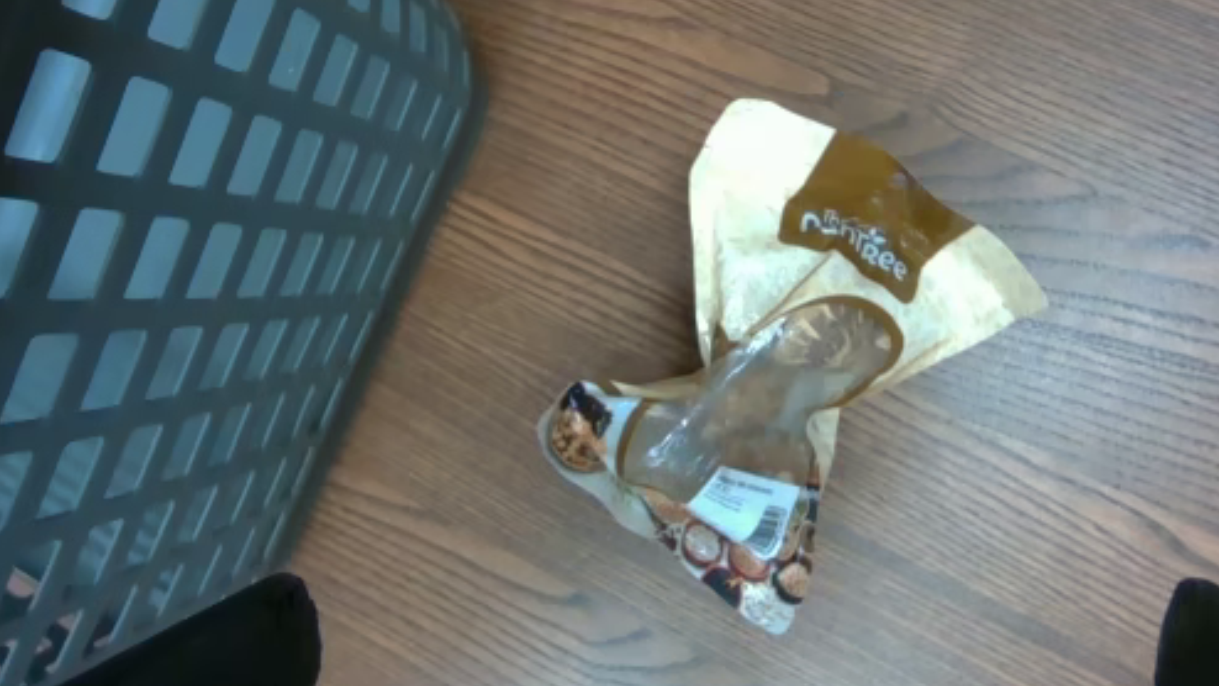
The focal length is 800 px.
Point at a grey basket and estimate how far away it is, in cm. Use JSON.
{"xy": [213, 95], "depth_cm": 23.7}
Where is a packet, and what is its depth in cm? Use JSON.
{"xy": [855, 285], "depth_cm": 32.6}
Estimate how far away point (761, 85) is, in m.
0.389
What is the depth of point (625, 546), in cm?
40.6
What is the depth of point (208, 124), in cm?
24.0
